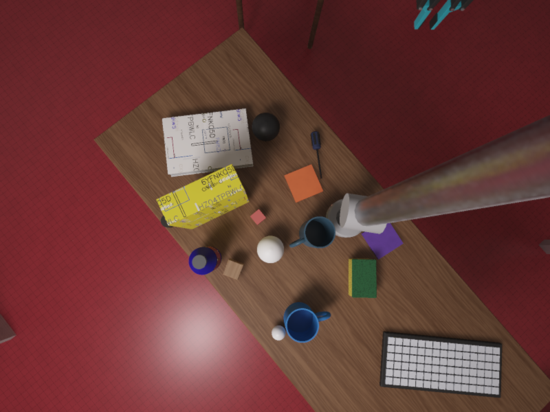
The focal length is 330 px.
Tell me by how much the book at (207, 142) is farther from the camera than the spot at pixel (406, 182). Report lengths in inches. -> ~16.0 in
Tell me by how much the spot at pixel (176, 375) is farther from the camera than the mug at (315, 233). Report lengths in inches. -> ~32.2 in
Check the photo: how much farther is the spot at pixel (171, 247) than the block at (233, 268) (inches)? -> ~36.8 in
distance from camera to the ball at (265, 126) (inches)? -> ~31.8 in
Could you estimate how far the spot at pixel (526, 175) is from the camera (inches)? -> ~9.2 in
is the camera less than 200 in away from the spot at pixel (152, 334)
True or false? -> true
